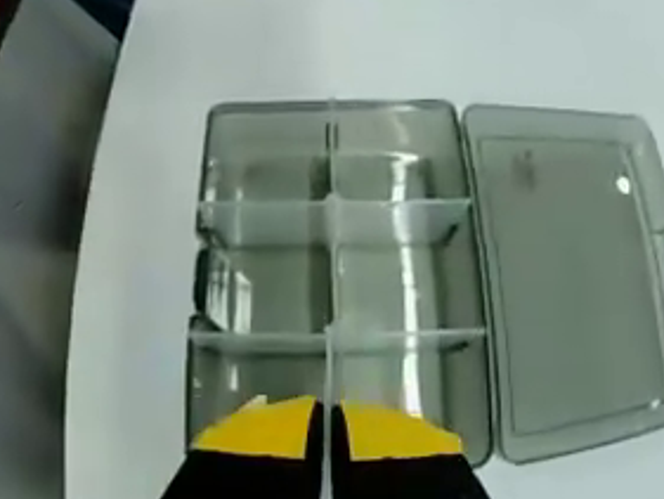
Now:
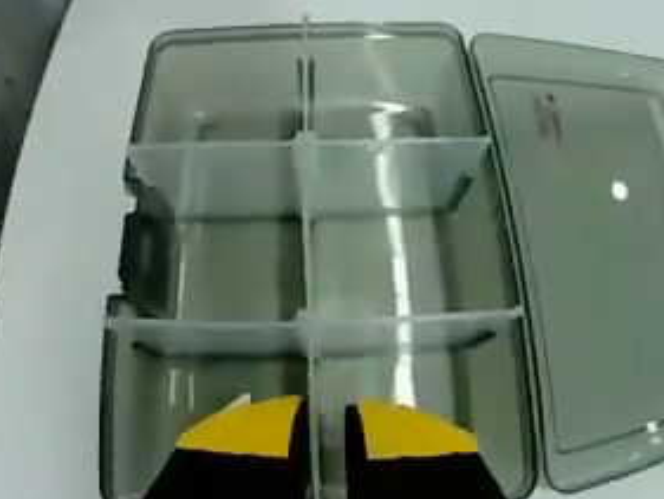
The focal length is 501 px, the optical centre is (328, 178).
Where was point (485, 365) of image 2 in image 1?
[462, 365]
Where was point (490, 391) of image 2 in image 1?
[464, 385]
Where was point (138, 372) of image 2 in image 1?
[205, 367]
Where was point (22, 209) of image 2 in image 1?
[95, 236]
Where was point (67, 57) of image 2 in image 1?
[124, 101]
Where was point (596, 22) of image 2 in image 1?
[582, 71]
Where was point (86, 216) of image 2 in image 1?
[152, 243]
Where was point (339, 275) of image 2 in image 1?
[356, 293]
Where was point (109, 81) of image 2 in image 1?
[164, 126]
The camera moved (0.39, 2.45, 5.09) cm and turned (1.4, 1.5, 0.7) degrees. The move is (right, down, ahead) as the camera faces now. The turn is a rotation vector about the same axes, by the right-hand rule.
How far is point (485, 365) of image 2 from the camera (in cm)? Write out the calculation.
In image 1: (462, 365)
Lens distortion: too large to triangulate
Depth by eye ≈ 14.6 cm
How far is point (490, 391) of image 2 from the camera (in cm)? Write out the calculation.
In image 1: (464, 385)
Lens distortion: too large to triangulate
Depth by eye ≈ 14.0 cm
